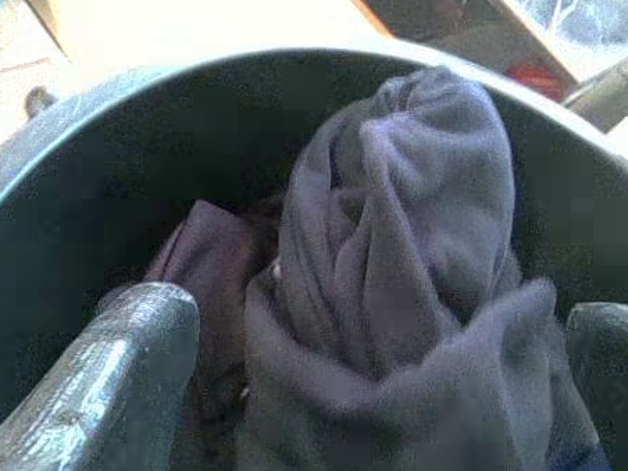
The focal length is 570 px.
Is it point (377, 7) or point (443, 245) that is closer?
point (443, 245)

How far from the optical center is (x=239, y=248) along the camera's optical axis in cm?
22.0

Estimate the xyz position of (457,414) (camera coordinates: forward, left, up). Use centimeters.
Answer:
(13.3, -3.5, -4.3)

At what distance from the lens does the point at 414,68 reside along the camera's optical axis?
230 millimetres

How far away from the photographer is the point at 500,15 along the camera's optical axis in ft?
1.205

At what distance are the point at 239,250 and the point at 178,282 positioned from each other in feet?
0.088

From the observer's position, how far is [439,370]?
138 millimetres

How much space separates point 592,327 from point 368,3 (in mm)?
386

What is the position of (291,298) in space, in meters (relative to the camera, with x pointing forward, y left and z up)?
(0.185, 0.007, -0.021)

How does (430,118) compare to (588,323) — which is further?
(430,118)

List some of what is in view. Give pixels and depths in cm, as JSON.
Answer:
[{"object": "bunched dark grey garment", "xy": [410, 321], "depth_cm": 15.9}]

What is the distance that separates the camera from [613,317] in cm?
9.0

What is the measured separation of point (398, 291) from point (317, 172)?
62 millimetres

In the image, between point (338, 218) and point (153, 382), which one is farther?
point (338, 218)

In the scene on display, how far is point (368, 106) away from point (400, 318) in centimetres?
8.8

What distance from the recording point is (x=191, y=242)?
21.1cm

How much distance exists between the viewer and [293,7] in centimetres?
49.1

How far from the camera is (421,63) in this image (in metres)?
0.231
